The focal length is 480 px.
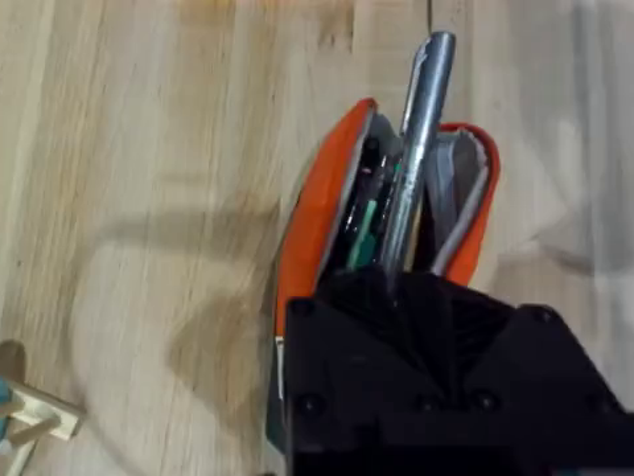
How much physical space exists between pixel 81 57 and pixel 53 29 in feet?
0.103

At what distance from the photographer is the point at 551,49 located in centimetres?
38.5

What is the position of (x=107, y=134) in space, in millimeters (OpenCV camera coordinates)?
(-151, -75, 337)

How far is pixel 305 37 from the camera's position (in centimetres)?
36.6

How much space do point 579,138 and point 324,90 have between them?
0.628 feet

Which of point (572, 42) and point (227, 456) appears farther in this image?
point (572, 42)

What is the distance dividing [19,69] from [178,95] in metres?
0.120

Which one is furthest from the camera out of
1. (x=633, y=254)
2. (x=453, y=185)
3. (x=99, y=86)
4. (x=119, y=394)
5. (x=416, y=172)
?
(x=633, y=254)

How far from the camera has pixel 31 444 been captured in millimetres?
288

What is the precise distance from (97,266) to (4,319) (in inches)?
2.77

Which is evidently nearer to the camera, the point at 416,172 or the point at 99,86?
the point at 416,172

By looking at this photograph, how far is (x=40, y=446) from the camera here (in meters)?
0.298

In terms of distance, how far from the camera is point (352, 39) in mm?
369

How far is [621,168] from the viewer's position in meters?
0.374

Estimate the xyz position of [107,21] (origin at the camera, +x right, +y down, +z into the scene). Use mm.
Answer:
(-157, -163, 351)

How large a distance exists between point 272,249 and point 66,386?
0.543 feet

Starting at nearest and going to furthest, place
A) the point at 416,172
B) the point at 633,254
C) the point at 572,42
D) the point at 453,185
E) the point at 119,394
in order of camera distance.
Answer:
the point at 416,172, the point at 453,185, the point at 119,394, the point at 633,254, the point at 572,42

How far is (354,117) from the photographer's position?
0.266 metres

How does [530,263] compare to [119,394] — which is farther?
[530,263]

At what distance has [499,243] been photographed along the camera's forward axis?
35.5 cm

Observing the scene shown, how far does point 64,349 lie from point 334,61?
282mm

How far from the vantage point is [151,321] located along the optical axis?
31.9cm

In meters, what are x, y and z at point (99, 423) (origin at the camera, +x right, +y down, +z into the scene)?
(-0.143, 0.122, 0.304)
